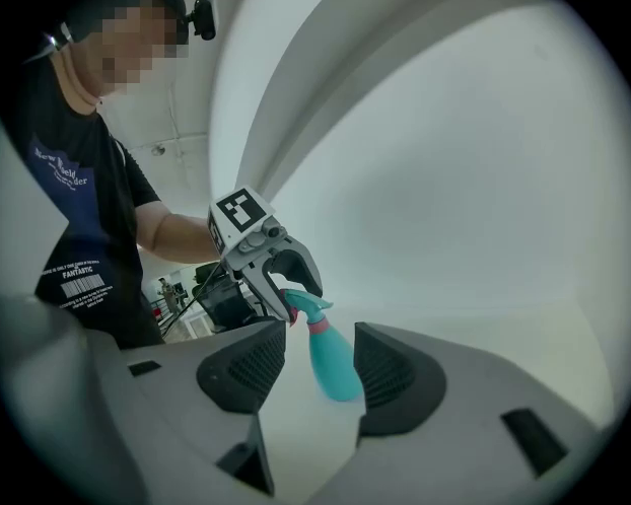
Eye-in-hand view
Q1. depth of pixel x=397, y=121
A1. Close to 23.3 centimetres.

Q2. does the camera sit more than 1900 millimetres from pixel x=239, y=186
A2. no

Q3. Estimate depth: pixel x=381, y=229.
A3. 36.1 centimetres, roughly.

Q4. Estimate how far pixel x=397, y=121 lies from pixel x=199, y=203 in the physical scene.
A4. Straight line: 367.2 centimetres.

